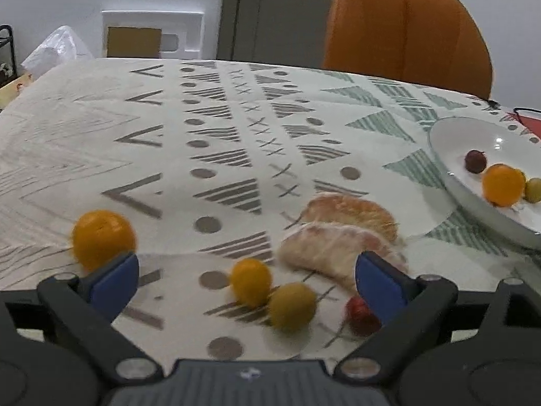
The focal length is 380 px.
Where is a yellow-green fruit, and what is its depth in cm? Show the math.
Location: (291, 303)
Edge pixels: (268, 307), (316, 307)
Span in pixels = 316 - 268 = 48 px
Physical span: about 2.6 cm
Depth = focal length * physical span / span in pixels = 380 * 2.6 / 48 = 20.6 cm
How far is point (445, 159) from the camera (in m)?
0.345
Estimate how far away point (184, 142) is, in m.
0.335
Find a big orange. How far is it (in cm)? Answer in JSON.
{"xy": [102, 234], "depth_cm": 19.9}
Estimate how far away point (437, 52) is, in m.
0.824
